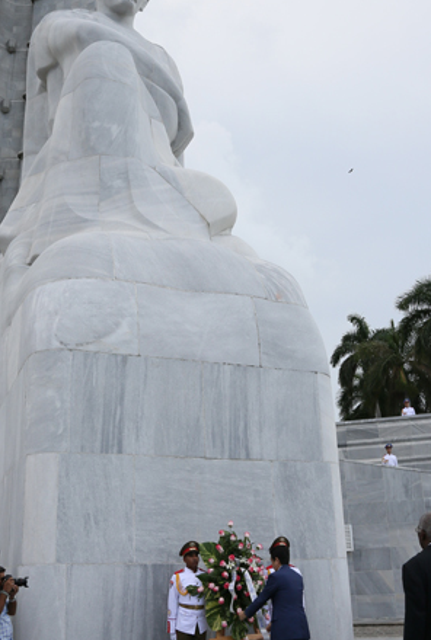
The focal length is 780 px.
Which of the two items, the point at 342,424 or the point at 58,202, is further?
the point at 342,424

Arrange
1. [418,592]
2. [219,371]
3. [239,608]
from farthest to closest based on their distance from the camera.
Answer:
[219,371]
[239,608]
[418,592]

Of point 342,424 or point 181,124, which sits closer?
point 181,124

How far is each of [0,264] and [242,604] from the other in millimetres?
5934

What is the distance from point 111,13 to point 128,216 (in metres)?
4.16

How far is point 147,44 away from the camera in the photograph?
11792 mm

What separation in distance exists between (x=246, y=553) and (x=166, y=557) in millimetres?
874

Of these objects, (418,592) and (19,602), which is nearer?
(418,592)

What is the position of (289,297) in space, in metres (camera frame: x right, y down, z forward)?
(0.86, -0.26, 9.04)

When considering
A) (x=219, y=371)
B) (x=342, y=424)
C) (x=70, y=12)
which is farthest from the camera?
(x=342, y=424)

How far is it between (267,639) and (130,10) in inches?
356

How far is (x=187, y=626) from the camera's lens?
6.68 m

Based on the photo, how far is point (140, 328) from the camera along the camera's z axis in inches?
315

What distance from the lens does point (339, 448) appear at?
23.0m

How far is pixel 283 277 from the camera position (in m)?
9.23

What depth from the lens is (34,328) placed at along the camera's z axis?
306 inches

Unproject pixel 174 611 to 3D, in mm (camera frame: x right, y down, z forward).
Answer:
(-361, 2538, 6795)

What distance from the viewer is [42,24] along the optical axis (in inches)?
454

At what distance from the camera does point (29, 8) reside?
92.6 ft

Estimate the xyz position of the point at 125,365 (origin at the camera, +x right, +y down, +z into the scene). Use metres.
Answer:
(-0.90, 0.46, 7.79)

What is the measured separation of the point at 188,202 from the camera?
9855 mm

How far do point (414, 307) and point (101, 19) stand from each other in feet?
98.2

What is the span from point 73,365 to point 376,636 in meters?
10.5
